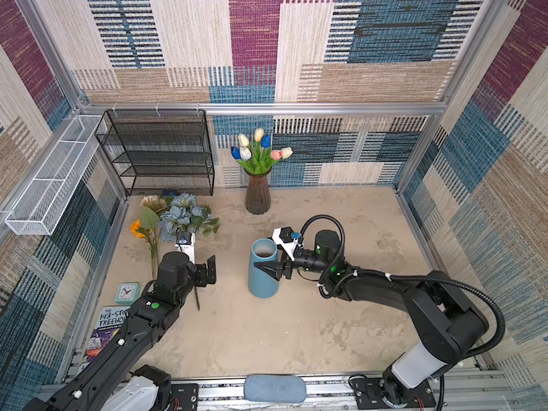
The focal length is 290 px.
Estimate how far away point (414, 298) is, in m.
0.479
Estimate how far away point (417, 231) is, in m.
1.163
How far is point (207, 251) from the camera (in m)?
1.059
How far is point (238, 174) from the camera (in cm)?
122.7
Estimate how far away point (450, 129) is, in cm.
97.8
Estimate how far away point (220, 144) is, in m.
1.115
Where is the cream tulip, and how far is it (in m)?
(243, 140), 0.970 m
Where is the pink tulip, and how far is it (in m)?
(276, 155), 0.924 m
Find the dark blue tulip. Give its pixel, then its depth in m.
(265, 140), 0.949 m
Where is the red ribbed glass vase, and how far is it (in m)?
(258, 190), 1.060 m
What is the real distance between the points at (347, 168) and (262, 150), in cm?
42.8
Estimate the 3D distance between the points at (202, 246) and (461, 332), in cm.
78.1
